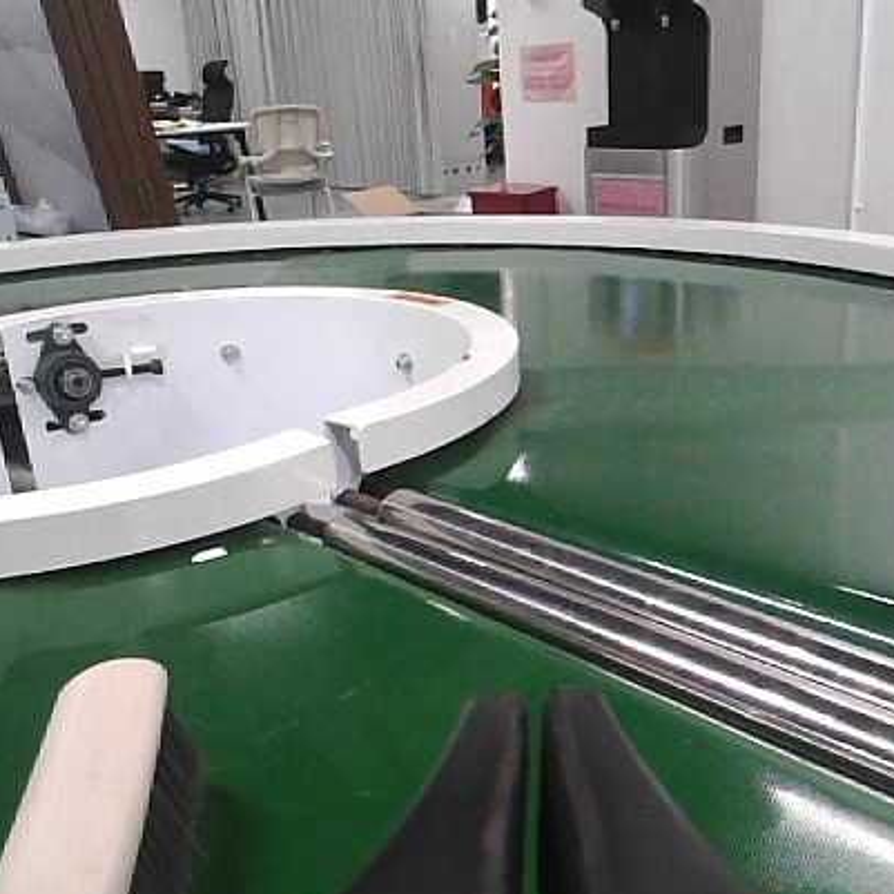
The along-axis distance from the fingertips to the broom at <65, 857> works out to 136 mm.
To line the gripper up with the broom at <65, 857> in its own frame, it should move 120 mm to the left and 121 mm down.
